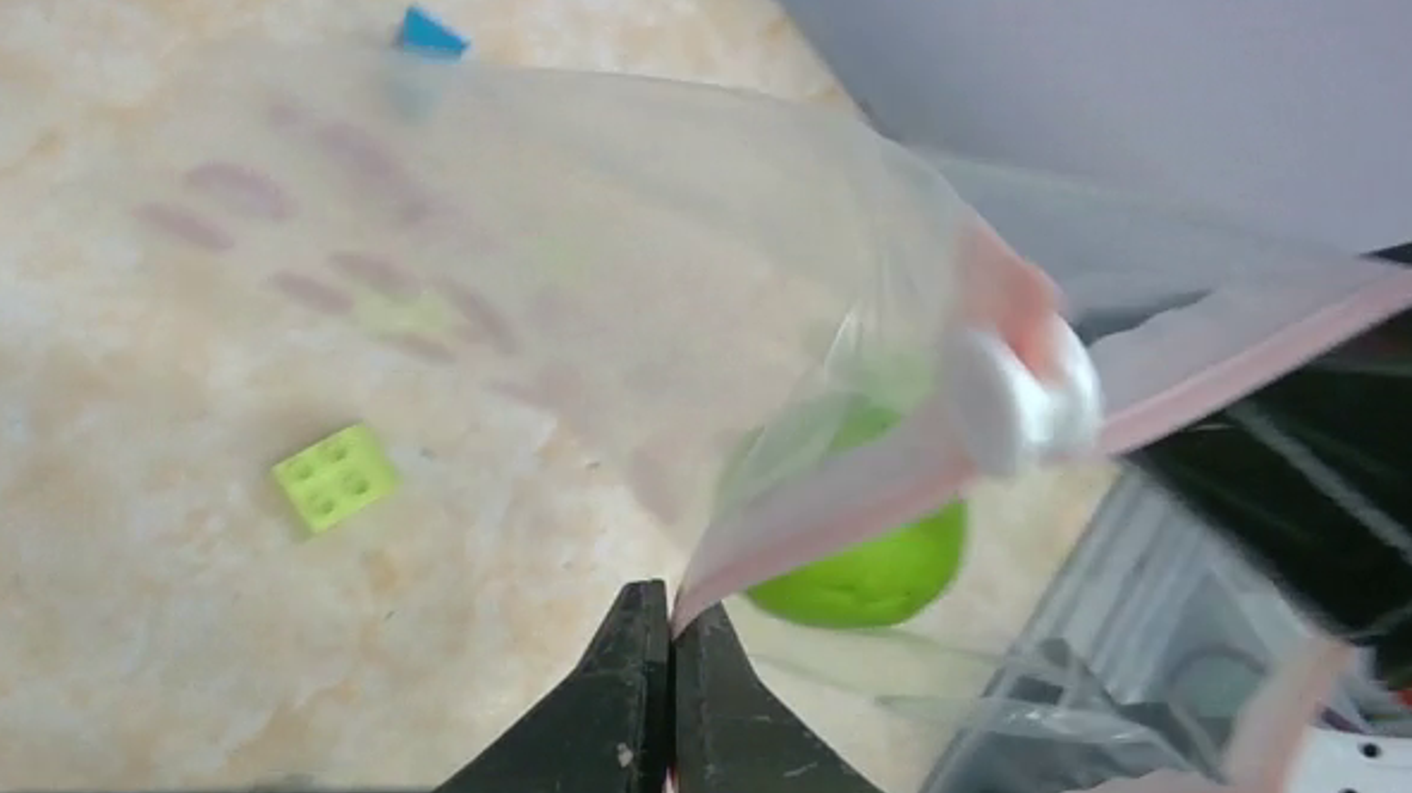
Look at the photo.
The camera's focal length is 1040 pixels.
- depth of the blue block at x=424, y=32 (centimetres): 48
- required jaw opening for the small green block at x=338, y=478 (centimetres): 4
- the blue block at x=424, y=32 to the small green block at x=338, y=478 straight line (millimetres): 216
